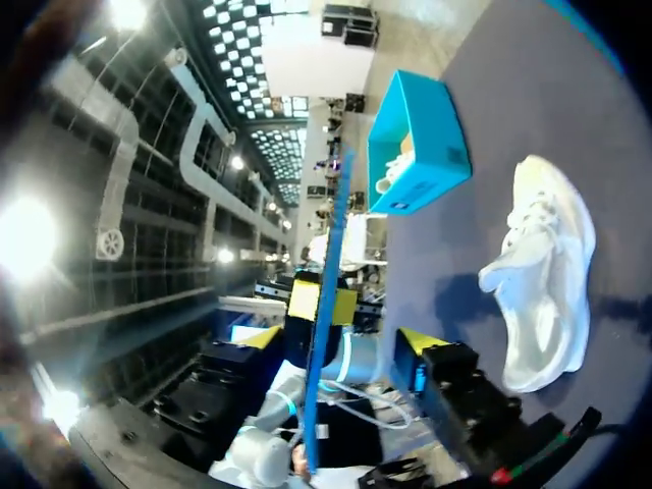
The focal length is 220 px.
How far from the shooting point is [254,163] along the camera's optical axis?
7056mm

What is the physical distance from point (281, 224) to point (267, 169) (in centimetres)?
217.3

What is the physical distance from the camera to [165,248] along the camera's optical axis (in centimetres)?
396.5

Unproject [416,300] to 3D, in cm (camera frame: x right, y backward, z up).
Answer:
(23.9, -63.3, -15.6)

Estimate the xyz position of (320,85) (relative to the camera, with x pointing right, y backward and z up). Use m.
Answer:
(-0.531, -4.510, 4.451)

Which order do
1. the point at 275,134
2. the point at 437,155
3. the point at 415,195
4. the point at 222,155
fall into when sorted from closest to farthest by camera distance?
1. the point at 437,155
2. the point at 415,195
3. the point at 222,155
4. the point at 275,134

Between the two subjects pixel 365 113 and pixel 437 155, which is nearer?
pixel 437 155

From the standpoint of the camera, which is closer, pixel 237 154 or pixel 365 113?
pixel 365 113

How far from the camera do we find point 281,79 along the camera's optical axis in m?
4.214

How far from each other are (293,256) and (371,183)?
6.521 m

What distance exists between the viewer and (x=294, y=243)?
22.987 ft

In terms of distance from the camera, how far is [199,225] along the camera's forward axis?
5192mm

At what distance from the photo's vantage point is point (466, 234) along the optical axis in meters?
0.403

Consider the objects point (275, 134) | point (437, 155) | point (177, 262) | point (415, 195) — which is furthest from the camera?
point (275, 134)

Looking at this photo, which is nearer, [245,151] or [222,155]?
[222,155]

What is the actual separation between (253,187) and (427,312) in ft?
25.443

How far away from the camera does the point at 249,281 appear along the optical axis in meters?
6.839

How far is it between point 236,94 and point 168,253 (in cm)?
504.4

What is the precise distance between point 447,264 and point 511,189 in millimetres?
249

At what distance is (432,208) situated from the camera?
55.0cm

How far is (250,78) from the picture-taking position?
4.223 meters

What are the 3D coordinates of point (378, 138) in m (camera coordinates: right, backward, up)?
(0.143, -0.713, 0.418)

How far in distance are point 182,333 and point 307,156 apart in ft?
21.882
